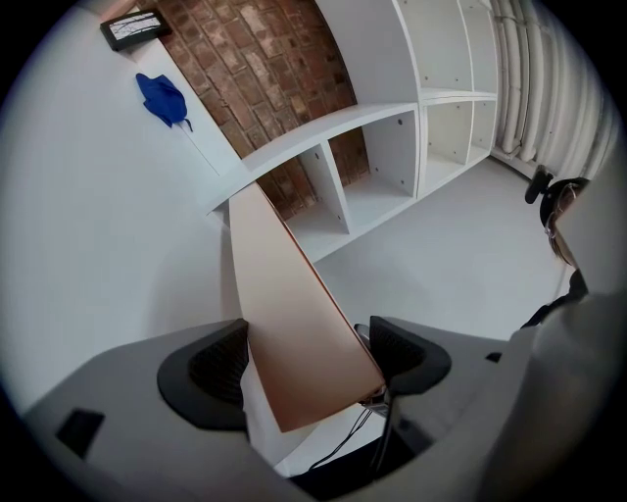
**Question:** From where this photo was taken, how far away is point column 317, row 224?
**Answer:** Around 47.7 cm.

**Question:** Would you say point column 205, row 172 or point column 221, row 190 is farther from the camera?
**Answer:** My answer is point column 205, row 172.

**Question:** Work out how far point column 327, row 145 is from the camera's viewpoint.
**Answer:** Point column 327, row 145 sits about 22.8 cm away.

